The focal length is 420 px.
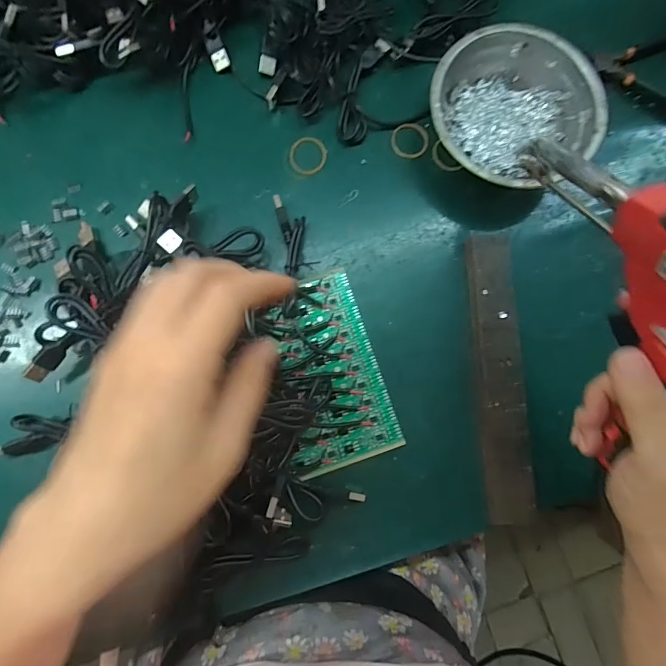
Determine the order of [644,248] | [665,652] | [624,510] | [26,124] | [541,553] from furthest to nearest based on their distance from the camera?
[541,553] → [26,124] → [665,652] → [624,510] → [644,248]

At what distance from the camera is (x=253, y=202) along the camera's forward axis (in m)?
0.333

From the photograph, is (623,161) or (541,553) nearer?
(623,161)

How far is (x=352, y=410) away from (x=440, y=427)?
67mm

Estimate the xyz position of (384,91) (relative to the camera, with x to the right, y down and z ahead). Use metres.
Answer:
(0.042, -0.200, 0.347)

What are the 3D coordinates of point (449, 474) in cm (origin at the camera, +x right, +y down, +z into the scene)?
(8.5, 10.4, 30.7)

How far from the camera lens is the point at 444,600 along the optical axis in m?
0.393

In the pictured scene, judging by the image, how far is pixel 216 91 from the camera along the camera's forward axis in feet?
1.121

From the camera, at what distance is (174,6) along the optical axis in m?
0.312

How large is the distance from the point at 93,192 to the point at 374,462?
0.299 m

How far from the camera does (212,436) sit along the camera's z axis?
0.574 ft

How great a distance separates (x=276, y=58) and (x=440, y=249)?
0.203 meters

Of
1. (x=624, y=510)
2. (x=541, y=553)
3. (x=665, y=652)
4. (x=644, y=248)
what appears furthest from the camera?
(x=541, y=553)

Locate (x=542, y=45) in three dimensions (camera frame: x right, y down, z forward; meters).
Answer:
(0.159, -0.218, 0.319)

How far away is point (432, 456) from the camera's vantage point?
31.0cm

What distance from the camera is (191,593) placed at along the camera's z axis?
0.903 ft

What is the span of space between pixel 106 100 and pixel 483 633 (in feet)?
4.105

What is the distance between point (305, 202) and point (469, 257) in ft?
0.444

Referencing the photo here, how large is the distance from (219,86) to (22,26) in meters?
0.149

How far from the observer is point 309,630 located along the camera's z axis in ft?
0.996

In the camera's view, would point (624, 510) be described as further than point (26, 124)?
No

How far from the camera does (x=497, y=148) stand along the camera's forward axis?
0.333 meters
